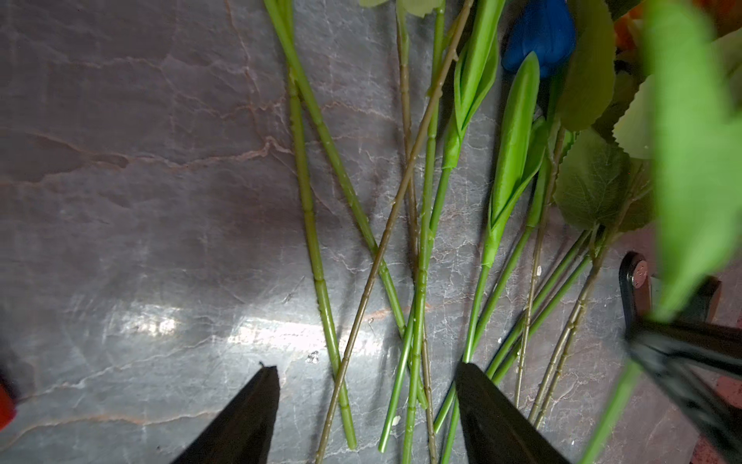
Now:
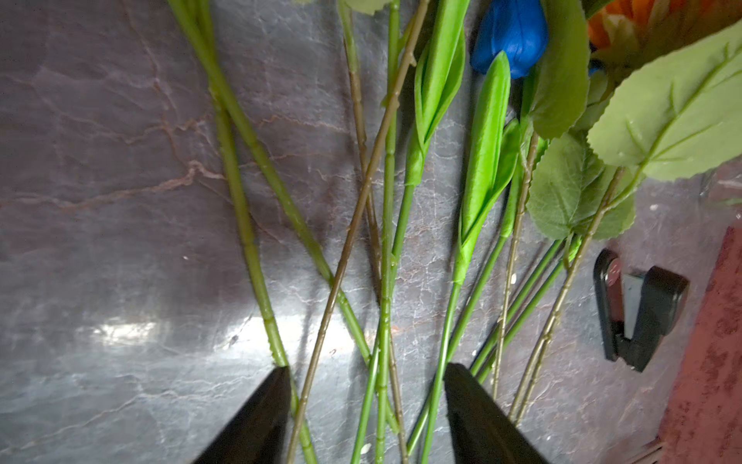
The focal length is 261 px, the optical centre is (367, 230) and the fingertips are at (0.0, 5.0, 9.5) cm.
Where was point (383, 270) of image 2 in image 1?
[420, 244]
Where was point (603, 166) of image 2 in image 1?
[628, 160]
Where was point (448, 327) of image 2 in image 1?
[475, 311]
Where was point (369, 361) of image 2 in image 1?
[404, 332]
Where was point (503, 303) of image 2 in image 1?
[529, 293]
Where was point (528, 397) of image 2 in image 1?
[552, 392]
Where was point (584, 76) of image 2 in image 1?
[610, 74]
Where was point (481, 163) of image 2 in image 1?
[511, 153]
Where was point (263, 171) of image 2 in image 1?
[325, 147]
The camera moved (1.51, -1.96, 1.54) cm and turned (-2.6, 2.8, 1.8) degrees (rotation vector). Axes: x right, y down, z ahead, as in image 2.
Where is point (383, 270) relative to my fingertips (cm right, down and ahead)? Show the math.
Match in image 1: (420, 244)
Lens distortion: small
Without the rotation = (420, 244) rotated by (2.6, -2.8, -1.8) degrees = (407, 231)
Shift in y = 231 - 270 = -39 px
Pixels from centre = 231 - 230 = 1 px
Depth = (focal length × move down - pixels from centre × move ahead) / shift = (261 × (-1.96) - 1 × 1.54) / (-39) = (-511.56 - 1.54) / (-39) = -513.1 / (-39) = 13.2 cm
Right of the camera = (x - centre x) × depth / focal length = (383 - 367) × 13.2 / 261 = 0.8 cm
Down from the camera = (y - centre y) × depth / focal length = (270 - 230) × 13.2 / 261 = 2.0 cm
From the fingertips = (right, down, depth) - fingertips = (0.8, 2.0, 13.2) - (0.0, 5.0, 9.5) = (0.8, -3.0, 3.7) cm
If I closed now, would that point be between the fingertips? no
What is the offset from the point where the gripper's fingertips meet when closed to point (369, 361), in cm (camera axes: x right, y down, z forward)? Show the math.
Match in image 1: (404, 332)
Lens distortion: small
Without the rotation = (404, 332) rotated by (2.6, -2.8, -1.8) degrees = (393, 317)
Shift in y = 317 - 361 = -44 px
Pixels from centre = 317 - 230 = 87 px
Depth = (focal length × move down - pixels from centre × move ahead) / shift = (261 × (-1.96) - 87 × 1.54) / (-44) = (-511.56 - 133.98) / (-44) = -645.54 / (-44) = 14.7 cm
Right of the camera ≈ 0.1 cm
Down from the camera ≈ 6.9 cm
From the fingertips = (right, down, depth) - fingertips = (0.1, 6.9, 14.7) - (0.0, 5.0, 9.5) = (0.1, 1.9, 5.2) cm
If I closed now, would that point be between the fingertips? no
